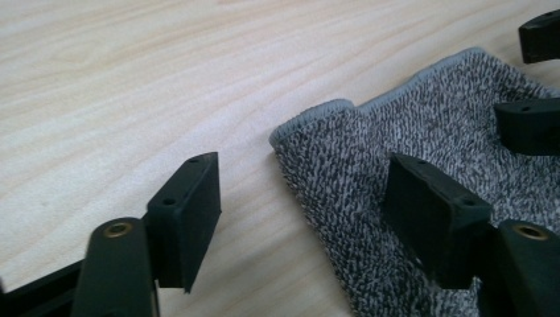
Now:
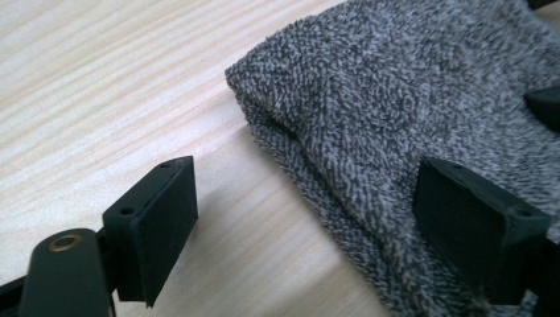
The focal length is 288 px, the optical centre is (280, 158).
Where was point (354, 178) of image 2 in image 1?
moved
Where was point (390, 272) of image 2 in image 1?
moved
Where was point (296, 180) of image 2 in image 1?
moved
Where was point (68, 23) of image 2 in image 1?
hidden
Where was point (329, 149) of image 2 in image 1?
moved
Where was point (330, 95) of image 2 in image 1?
moved
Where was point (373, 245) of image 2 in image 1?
moved
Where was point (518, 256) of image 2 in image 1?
on the gripper
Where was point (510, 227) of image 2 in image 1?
on the gripper
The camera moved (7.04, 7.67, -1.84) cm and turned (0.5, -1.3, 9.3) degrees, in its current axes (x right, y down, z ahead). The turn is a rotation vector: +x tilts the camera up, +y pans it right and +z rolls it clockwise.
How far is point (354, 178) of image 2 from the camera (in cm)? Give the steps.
Match in image 1: it moved, so can't triangulate
Depth ≈ 8.8 cm
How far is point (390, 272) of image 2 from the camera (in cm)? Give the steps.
Match in image 1: it moved, so can't triangulate
Depth ≈ 8.6 cm
